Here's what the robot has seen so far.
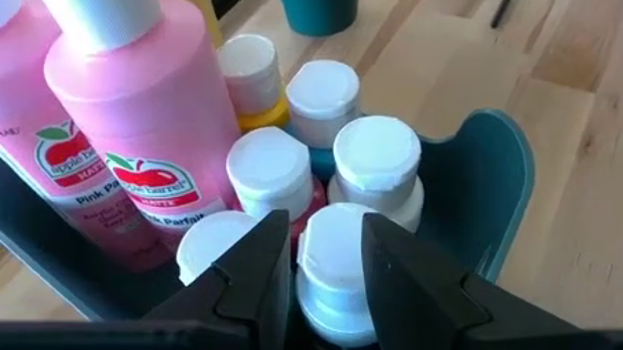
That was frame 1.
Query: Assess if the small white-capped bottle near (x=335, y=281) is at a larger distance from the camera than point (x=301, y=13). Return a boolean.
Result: false
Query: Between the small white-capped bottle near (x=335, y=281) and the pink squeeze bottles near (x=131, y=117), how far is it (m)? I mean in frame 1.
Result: 0.071
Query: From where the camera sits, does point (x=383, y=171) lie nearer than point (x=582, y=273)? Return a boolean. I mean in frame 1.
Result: true
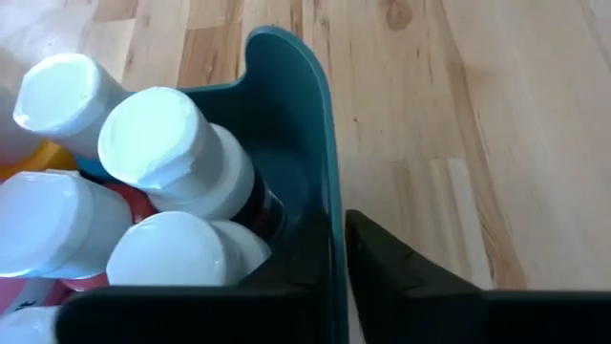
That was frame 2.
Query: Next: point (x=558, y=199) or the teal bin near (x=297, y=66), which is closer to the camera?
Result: teal bin near (x=297, y=66)
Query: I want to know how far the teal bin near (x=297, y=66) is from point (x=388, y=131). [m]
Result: 0.086
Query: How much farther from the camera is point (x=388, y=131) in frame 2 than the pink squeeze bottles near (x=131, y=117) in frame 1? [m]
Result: 0.060
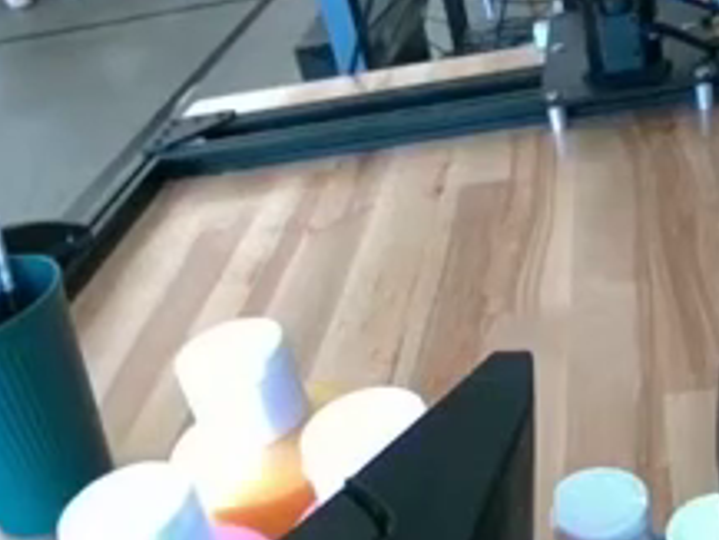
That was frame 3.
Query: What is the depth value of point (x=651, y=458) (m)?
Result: 0.435
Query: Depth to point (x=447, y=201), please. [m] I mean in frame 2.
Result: 0.162
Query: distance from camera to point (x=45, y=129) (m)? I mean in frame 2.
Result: 0.082
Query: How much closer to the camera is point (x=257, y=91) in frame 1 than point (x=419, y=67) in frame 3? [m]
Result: 0.769
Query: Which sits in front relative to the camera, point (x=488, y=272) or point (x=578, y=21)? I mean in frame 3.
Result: point (x=488, y=272)
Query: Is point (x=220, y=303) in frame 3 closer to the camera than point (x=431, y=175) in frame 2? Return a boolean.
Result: false
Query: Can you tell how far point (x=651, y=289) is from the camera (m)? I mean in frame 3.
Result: 0.547
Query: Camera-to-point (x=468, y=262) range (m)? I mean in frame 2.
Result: 0.151
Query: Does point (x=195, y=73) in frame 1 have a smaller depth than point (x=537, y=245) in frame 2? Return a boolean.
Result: true
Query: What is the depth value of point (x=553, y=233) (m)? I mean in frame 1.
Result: 0.229
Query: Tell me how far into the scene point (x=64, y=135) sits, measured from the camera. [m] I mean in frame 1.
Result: 0.148
